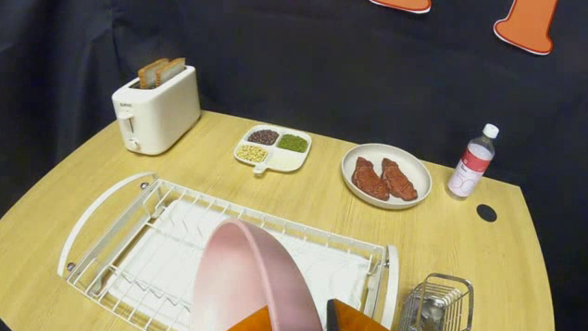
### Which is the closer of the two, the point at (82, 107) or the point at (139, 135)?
The point at (139, 135)

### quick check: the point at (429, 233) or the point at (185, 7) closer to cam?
The point at (429, 233)

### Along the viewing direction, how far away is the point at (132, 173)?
580 mm

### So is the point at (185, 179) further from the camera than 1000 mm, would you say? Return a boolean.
False

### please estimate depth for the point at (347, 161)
635 mm

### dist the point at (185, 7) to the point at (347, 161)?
668 mm

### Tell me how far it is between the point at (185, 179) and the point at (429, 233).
479 mm

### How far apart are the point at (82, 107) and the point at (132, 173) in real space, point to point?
566 mm

